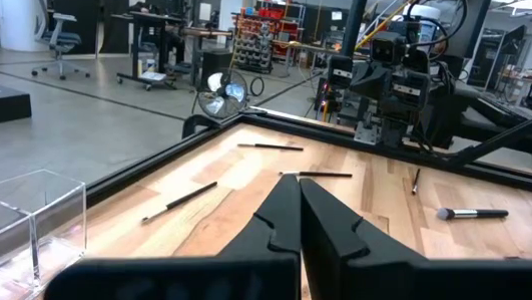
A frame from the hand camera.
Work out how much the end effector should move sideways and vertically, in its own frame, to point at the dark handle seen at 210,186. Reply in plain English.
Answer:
Shift 0.086 meters left and 0.139 meters down.
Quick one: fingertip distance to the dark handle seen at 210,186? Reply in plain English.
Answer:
The gap is 0.303 meters.
